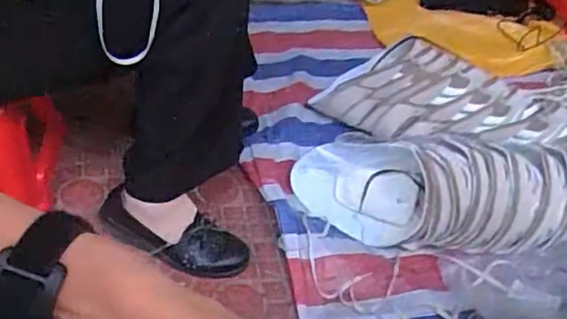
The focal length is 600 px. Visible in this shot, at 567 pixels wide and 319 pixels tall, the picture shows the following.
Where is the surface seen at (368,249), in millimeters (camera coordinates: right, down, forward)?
(143, 156, 1059)

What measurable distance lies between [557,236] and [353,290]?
1.179 feet

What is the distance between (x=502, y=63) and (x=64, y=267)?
1390mm

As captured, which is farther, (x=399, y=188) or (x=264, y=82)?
(x=264, y=82)

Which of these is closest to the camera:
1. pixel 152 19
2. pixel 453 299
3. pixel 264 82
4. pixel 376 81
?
pixel 152 19

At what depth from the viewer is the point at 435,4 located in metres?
1.64

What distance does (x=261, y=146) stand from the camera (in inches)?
46.92

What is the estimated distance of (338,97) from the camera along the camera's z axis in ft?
4.04

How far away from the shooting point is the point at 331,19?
1.56m

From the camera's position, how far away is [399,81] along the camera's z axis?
1.19 metres

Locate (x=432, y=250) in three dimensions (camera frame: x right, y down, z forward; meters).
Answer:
(0.251, 0.155, 1.055)

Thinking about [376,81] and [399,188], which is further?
[376,81]

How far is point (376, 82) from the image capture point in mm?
1199

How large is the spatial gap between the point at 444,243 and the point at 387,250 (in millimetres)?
93

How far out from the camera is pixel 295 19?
157.1cm

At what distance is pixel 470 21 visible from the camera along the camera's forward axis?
1560 mm

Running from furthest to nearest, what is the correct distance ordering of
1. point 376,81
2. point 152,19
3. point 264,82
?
point 264,82 → point 376,81 → point 152,19

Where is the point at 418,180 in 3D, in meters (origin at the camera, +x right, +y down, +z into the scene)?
(0.226, 0.037, 1.058)

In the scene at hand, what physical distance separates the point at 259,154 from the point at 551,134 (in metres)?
0.53

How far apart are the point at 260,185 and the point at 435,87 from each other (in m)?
0.38

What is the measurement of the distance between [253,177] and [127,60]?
404 mm

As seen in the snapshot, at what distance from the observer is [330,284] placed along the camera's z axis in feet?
3.29

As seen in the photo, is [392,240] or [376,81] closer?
[392,240]
